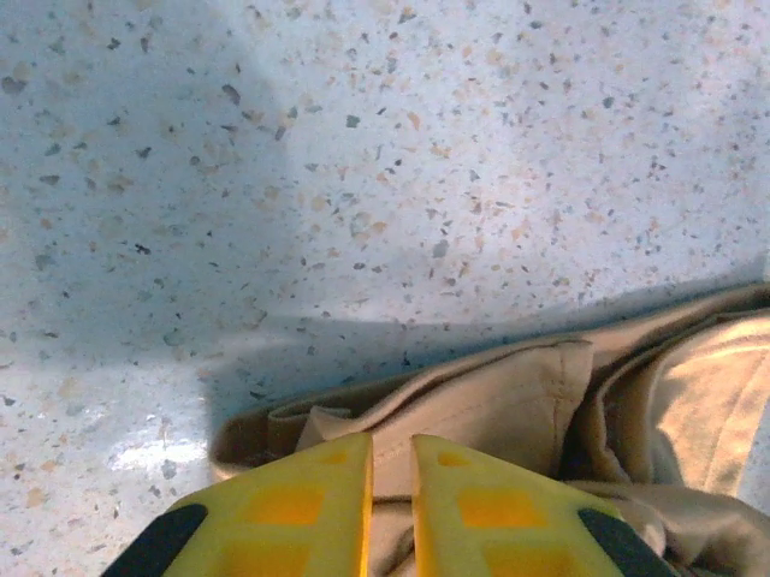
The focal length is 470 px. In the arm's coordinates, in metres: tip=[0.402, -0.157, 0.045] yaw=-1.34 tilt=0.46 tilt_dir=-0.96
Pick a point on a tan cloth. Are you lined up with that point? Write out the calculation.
Tan cloth: at (643, 408)
Going straight down, the gripper lands at: (344, 392)
Offset right in the picture ≈ 0.098 m
Offset up in the picture ≈ -0.023 m
Picture right, in the arm's axes = (cos(yaw), sin(yaw)) = (cos(-1.34), sin(-1.34)) = (0.229, -0.973)
Picture up, in the arm's axes = (-sin(yaw), cos(yaw)) = (0.973, 0.229)
Move = offset right · picture right + offset up · picture up = 0.098 · (0.229, -0.973) + (-0.023) · (0.973, 0.229) = (0.000, -0.101) m
New position = tip + move = (0.402, -0.157) + (0.000, -0.101) = (0.402, -0.258) m
Length of the move = √(0.000² + (-0.101)²) = 0.101 m
Lined up (within 0.02 m)? 0.101 ≥ 0.02, so no
